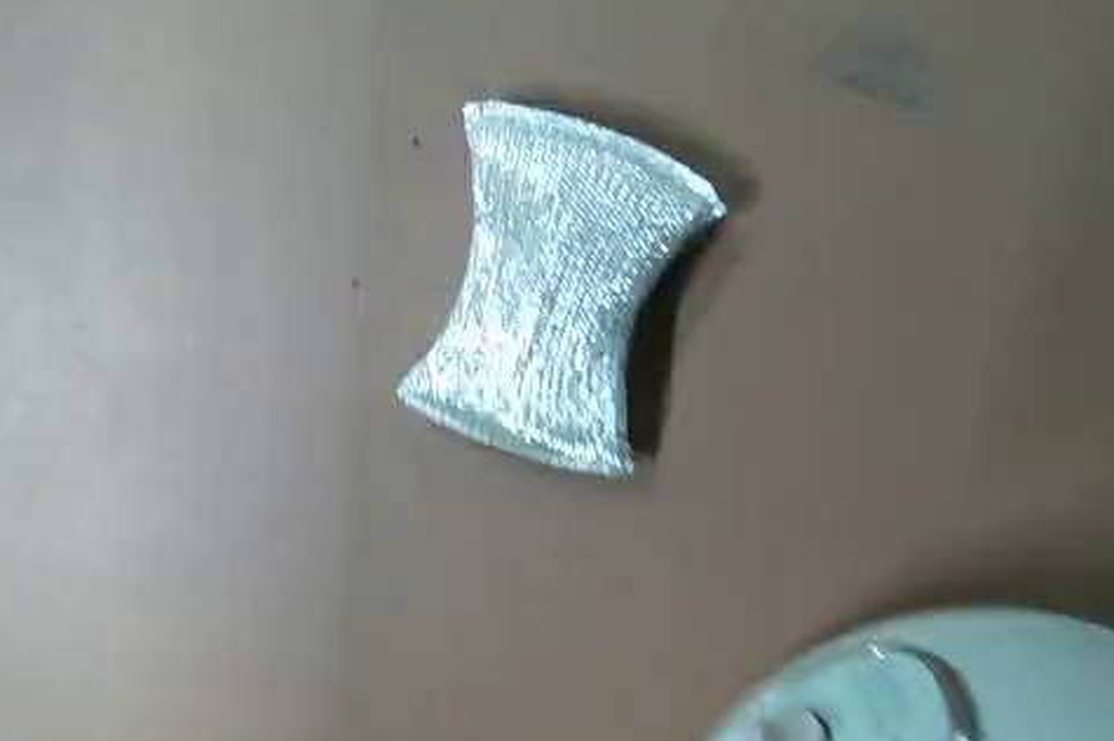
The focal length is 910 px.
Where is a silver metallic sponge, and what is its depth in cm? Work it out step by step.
Location: (559, 294)
Edges: (518, 456), (605, 125)
Span in pixels = sqrt((605 - 518)^2 + (456 - 125)^2) = 342 px
Actual span: about 12.2 cm
Depth = focal length * actual span / span in pixels = 910 * 12.2 / 342 = 32.5 cm
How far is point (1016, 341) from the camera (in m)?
0.333
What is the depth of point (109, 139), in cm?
33.3
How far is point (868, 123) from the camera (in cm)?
31.2
